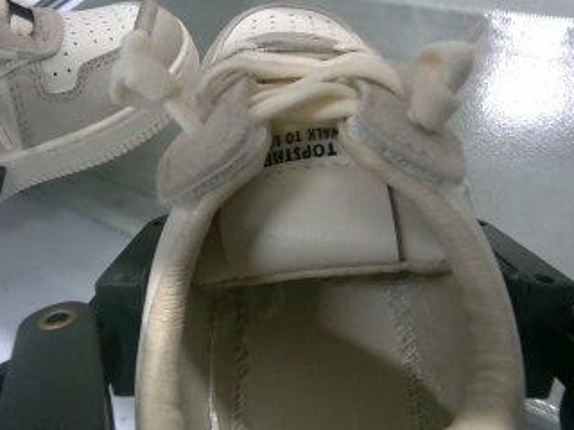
Comparing how far the point at (x=169, y=196) and the point at (x=558, y=147) are from the camera, the farther is the point at (x=558, y=147).
The distance from the camera to the point at (x=454, y=330) is 70 mm.
Judging by eye, the point at (x=171, y=101) is 73 mm from the camera.
Along the camera's viewing axis, the point at (x=29, y=292) is 176 mm out.
